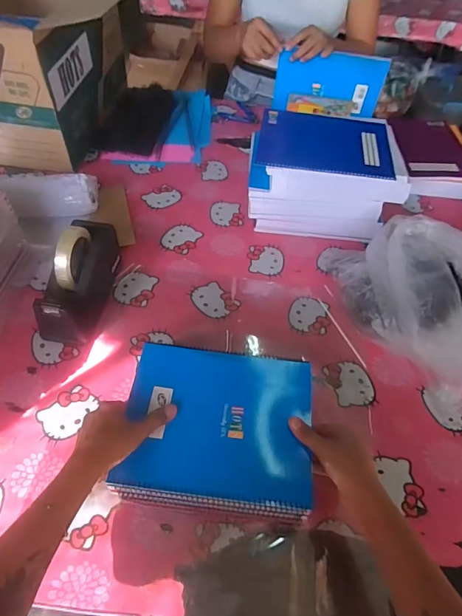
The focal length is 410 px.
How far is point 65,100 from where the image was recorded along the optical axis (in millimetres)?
884

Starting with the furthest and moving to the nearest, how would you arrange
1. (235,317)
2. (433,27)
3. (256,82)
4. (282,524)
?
(433,27) → (256,82) → (235,317) → (282,524)

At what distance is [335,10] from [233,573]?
1247 mm

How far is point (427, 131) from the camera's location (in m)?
1.068

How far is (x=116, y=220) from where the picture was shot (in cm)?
85.5

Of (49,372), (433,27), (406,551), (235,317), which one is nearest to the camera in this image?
(406,551)

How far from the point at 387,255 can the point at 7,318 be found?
0.662m

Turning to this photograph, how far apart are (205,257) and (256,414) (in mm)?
375

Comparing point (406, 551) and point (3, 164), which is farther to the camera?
point (3, 164)

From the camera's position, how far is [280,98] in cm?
104.6

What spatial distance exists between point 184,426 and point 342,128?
65.1 centimetres

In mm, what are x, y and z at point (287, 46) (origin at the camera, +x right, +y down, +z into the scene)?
(131, -606, 957)

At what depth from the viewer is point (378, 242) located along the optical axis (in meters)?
0.754

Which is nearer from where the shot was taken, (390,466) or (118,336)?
(390,466)

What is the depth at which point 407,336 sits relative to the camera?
0.648 meters

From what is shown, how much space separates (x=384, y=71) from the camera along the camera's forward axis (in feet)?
3.174

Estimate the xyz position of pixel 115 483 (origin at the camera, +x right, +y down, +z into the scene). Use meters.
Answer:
(-0.141, 0.213, 0.502)

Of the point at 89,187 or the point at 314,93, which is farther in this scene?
the point at 314,93

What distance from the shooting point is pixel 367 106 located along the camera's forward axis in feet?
3.425

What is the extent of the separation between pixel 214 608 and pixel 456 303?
0.540 metres

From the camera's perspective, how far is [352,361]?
683mm

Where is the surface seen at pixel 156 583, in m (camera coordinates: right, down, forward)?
(-0.088, 0.327, 0.489)

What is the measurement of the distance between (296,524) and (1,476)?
0.398 metres
